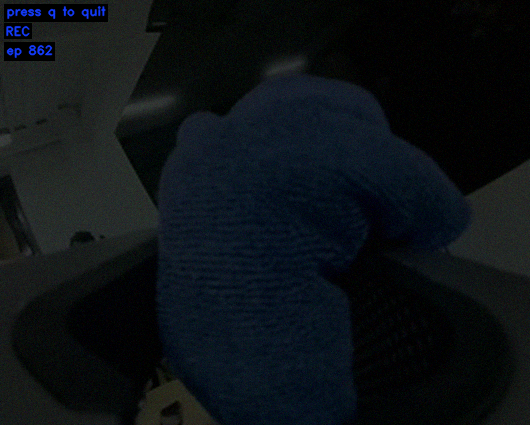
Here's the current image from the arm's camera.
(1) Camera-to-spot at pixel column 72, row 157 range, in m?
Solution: Approx. 2.84m.
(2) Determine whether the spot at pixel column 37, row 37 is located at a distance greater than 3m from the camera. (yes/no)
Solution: No.
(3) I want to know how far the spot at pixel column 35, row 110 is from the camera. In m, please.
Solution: Approx. 2.49m.
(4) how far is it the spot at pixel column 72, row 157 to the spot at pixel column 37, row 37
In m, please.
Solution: Approx. 1.56m.
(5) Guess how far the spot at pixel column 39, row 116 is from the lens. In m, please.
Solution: Approx. 2.61m.
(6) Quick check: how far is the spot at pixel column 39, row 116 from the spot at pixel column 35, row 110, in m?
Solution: Approx. 0.14m.
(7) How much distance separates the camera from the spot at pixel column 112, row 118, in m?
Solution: Approx. 2.25m.
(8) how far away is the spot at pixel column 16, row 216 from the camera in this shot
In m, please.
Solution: Approx. 2.88m.
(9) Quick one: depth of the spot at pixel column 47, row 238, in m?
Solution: Approx. 2.76m.
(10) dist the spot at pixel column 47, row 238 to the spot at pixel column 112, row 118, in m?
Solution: Approx. 1.44m.
